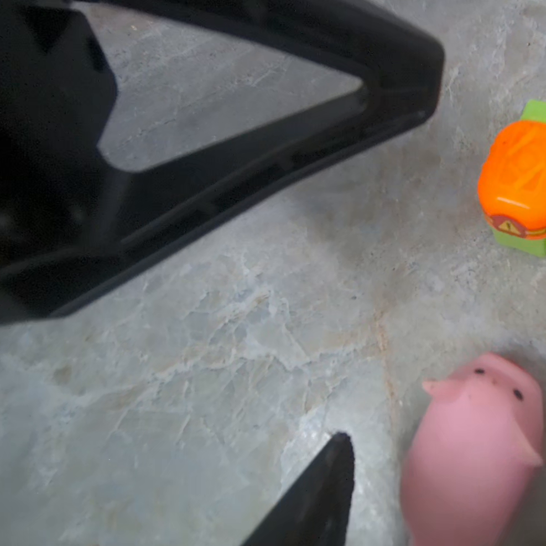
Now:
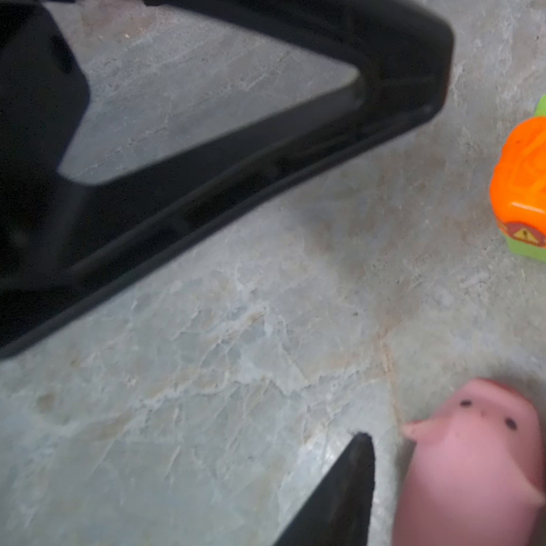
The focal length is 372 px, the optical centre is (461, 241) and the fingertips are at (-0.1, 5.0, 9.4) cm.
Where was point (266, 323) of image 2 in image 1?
[270, 305]
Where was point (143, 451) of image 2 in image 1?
[155, 419]
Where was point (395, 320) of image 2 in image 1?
[390, 303]
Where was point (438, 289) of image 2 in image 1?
[430, 276]
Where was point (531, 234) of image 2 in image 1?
[514, 227]
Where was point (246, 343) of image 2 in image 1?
[251, 323]
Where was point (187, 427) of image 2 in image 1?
[196, 398]
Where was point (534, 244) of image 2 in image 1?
[516, 235]
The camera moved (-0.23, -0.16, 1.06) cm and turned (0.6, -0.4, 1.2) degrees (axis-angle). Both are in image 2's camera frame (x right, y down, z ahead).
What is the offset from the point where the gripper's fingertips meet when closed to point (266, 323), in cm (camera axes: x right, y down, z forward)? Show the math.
In image 1: (270, 305)
Lens distortion: small
With the camera's turn undone = (270, 305) rotated by (-0.6, 0.4, -1.2) degrees = (274, 313)
Parallax in y = 313 − 323 = -10 px
Pixels from centre = 313 − 241 = 72 px
Depth = (focal length × move down − pixels from centre × move ahead) / parallax = (372 × (-0.16) − 72 × 1.06) / (-10) = (-59.52 − 76.32) / (-10) = -135.84 / (-10) = 13.6 cm
Right of the camera ≈ -7.1 cm
Down from the camera ≈ 2.8 cm
Offset = (right, down, depth) − fingertips = (-7.1, 2.8, 13.6) − (-0.1, 5.0, 9.4) = (-7.0, -2.2, 4.2) cm
Would closing now pinch that exact spot? no
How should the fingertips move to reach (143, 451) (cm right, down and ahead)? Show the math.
In image 1: (155, 419)
Lens distortion: small
With the camera's turn undone = (155, 419) rotated by (-0.6, 0.4, -1.2) degrees = (162, 429)
Parallax in y = 429 − 451 = -22 px
Pixels from centre = 429 − 241 = 188 px
Depth = (focal length × move down − pixels from centre × move ahead) / parallax = (372 × (-0.16) − 188 × 1.06) / (-22) = (-59.52 − 199.28) / (-22) = -258.8 / (-22) = 11.8 cm
Right of the camera ≈ -10.1 cm
Down from the camera ≈ 6.3 cm
Offset = (right, down, depth) − fingertips = (-10.1, 6.3, 11.8) − (-0.1, 5.0, 9.4) = (-10.0, 1.3, 2.4) cm
Would closing now pinch that exact spot? no
